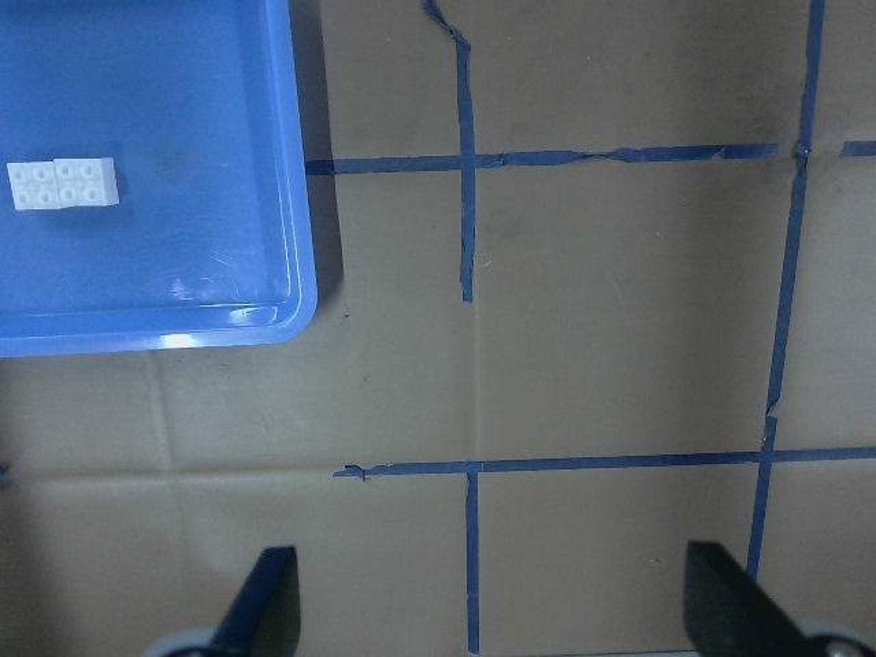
Which direction, left or right, aligns the end effector with the tray located at (207, 233)? -> Left.
How much further along its pointing direction must the tool tip go to reach the level of the tray located at (207, 233)? -> Approx. 31.6 cm.
Work out whether, in its camera frame, the gripper shifts up or down to point straight at the tray located at (207, 233). -> Up.
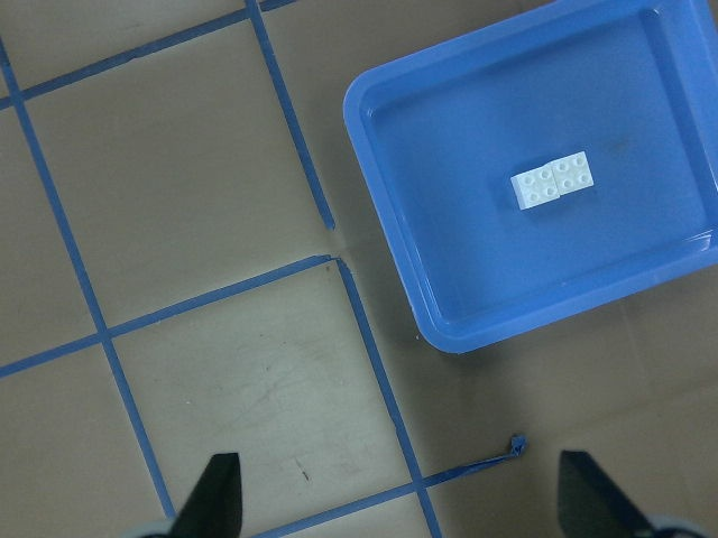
Which direction, left or right, aligns the end effector with the tray located at (460, 258)? -> Right.
How much further along its pointing direction must the tool tip go to reach the level of the tray located at (460, 258)? -> Approx. 34.2 cm.
Work out whether, in its camera frame, the gripper shifts up or down to point straight at the tray located at (460, 258). -> Up.
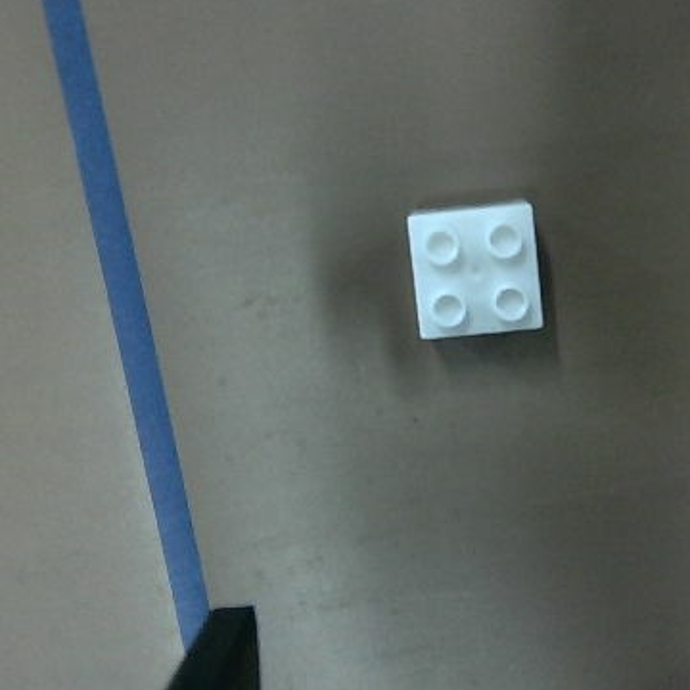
How much further along its pointing direction must the tool tip go to reach the level of the block? -> Approx. 7.1 cm.
Work out whether, in its camera frame, the gripper shifts up or down to point straight at the block. -> Up.
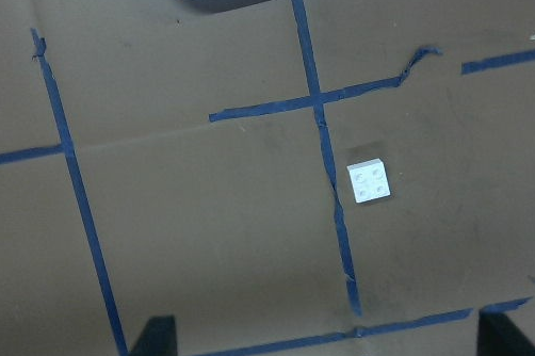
How much further along its pointing direction must the tool tip go to reach the level of the torn tape strip located at (414, 63)? -> Approx. 30.6 cm.
Work out whether, in its camera frame, the gripper shifts up or down to point straight at the torn tape strip located at (414, 63). -> Up.
